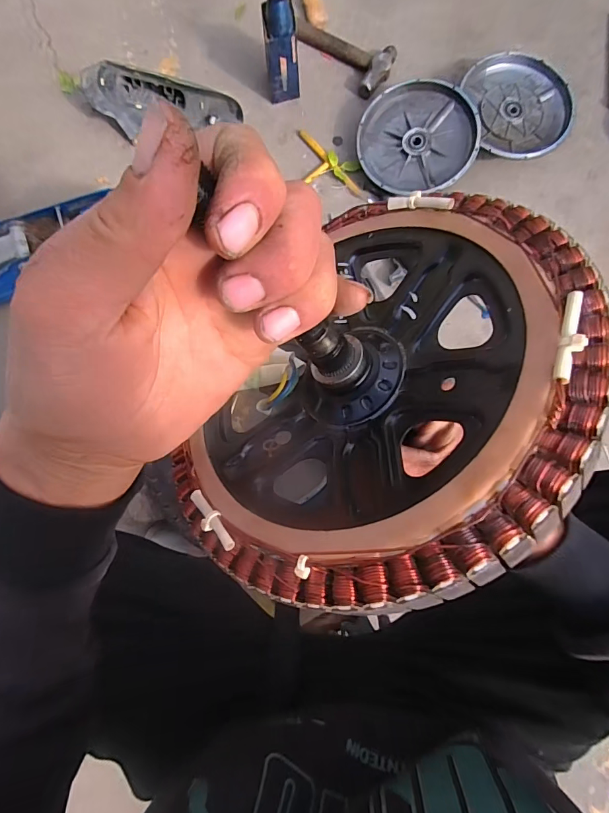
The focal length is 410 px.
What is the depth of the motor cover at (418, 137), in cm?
77.5
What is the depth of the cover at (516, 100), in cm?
78.6
